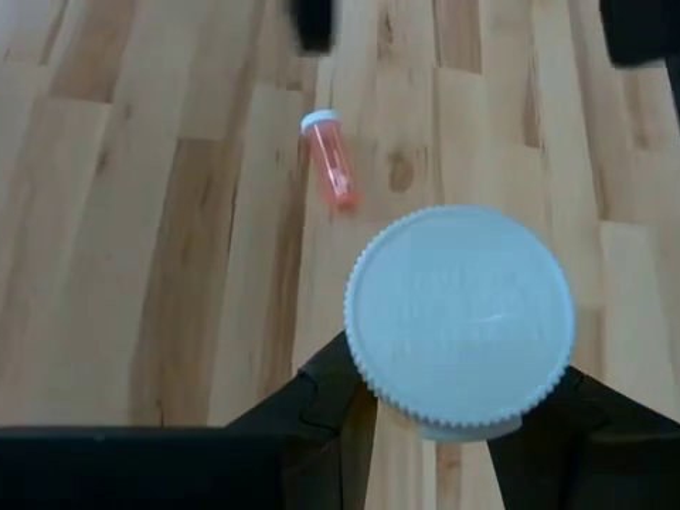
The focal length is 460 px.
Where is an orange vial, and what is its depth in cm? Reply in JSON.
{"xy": [320, 126], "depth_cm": 30.1}
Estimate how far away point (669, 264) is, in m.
0.350
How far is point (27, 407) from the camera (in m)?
0.236
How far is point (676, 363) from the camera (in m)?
0.324
